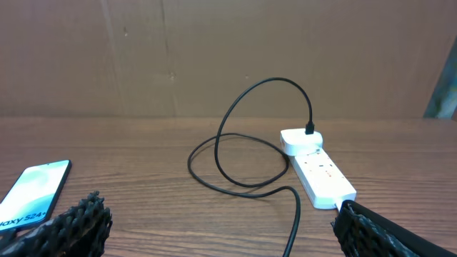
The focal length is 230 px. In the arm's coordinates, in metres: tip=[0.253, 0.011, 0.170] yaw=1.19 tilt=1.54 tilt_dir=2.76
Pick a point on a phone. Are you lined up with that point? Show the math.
Phone: at (27, 204)
Spot straight below the gripper: below the picture
Error right in the picture: about -0.302 m
Error up in the picture: about 0.183 m
Picture right, in the arm's axes = (cos(yaw), sin(yaw)) = (cos(1.19), sin(1.19)) = (0.372, 0.928)
Picture up, in the arm's axes = (-sin(yaw), cos(yaw)) = (-0.928, 0.372)
Move = error right * picture right + error up * picture up = -0.302 * (0.372, 0.928) + 0.183 * (-0.928, 0.372) = (-0.282, -0.212) m
New position = tip + move = (0.253, 0.011) + (-0.282, -0.212) = (-0.029, -0.201) m
Distance to move = sqrt((-0.282)^2 + (-0.212)^2) = 0.353 m
Lined up (within 0.02 m)? 0.353 >= 0.02, so no
